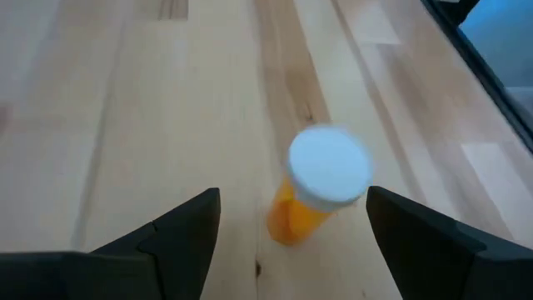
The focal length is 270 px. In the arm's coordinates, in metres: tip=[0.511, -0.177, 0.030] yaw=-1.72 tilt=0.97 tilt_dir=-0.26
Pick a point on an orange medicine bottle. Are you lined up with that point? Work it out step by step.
Orange medicine bottle: pixel (314, 193)
Going straight down, the gripper lands at: (294, 199)
Offset right in the picture ≈ -0.002 m
Offset up in the picture ≈ -0.012 m (measured in the arm's xy plane; from this camera angle, the point appears above the landing spot)
Picture right, in the arm's axes = (cos(yaw), sin(yaw)) = (cos(-1.72), sin(-1.72)) = (-0.149, -0.989)
Picture up, in the arm's axes = (-sin(yaw), cos(yaw)) = (0.989, -0.149)
Move = offset right × picture right + offset up × picture up = -0.002 × (-0.149, -0.989) + (-0.012) × (0.989, -0.149) = (-0.012, 0.004) m
New position = tip + move = (0.511, -0.177) + (-0.012, 0.004) = (0.499, -0.173) m
Distance to move = √((-0.012)² + 0.004²) = 0.013 m
Lined up (within 0.02 m)? 0.013 < 0.02, so yes
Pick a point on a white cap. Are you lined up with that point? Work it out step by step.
White cap: pixel (331, 163)
Going straight down, the gripper lands at: (294, 199)
Offset right in the picture ≈ 0.003 m
Offset up in the picture ≈ -0.004 m
Picture right, in the arm's axes = (cos(yaw), sin(yaw)) = (cos(-1.72), sin(-1.72)) = (-0.149, -0.989)
Picture up, in the arm's axes = (-sin(yaw), cos(yaw)) = (0.989, -0.149)
Move = offset right × picture right + offset up × picture up = 0.003 × (-0.149, -0.989) + (-0.004) × (0.989, -0.149) = (-0.004, -0.002) m
New position = tip + move = (0.511, -0.177) + (-0.004, -0.002) = (0.507, -0.179) m
Distance to move = √((-0.004)² + (-0.002)²) = 0.004 m
Lined up (within 0.02 m)? 0.004 < 0.02, so yes
